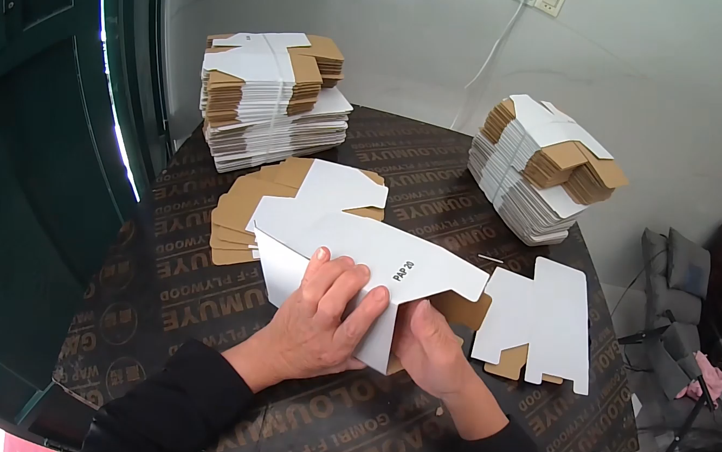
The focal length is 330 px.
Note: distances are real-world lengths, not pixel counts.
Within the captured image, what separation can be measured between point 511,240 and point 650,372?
126.6 centimetres

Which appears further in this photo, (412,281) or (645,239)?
(645,239)

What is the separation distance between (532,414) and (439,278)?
0.290 m

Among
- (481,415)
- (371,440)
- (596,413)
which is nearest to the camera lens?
(481,415)

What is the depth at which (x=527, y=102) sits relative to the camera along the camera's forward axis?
561mm

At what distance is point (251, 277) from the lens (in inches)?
17.33

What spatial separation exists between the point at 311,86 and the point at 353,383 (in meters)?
0.436

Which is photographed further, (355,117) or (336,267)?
(355,117)

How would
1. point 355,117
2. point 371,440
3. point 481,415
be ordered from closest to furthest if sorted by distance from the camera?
point 481,415 → point 371,440 → point 355,117

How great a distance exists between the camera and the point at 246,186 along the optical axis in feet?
1.754

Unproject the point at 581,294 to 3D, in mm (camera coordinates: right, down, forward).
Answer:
(392, 118, 493)

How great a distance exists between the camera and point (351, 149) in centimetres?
68.5

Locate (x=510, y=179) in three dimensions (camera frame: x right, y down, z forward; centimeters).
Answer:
(28.3, -9.1, 58.8)

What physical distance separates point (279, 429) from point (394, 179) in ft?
1.579

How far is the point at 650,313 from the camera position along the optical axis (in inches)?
43.15

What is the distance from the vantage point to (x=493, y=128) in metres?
0.598

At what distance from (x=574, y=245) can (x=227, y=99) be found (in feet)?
2.428

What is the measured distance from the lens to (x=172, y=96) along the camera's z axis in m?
1.116

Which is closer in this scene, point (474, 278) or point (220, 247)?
point (474, 278)

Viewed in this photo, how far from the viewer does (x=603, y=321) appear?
0.500m

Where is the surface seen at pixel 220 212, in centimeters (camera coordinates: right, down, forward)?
(-22.4, -2.3, 49.6)

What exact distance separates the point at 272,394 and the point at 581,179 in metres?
0.618

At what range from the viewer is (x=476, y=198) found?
665mm
